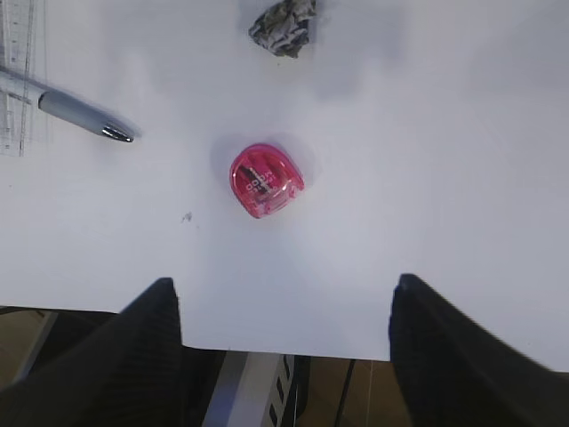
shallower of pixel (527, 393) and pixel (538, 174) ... pixel (527, 393)
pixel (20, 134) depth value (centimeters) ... 27.0
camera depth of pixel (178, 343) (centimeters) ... 11.6
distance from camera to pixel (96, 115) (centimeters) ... 25.7
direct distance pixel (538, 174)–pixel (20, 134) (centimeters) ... 31.0
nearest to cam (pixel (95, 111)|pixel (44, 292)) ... pixel (95, 111)
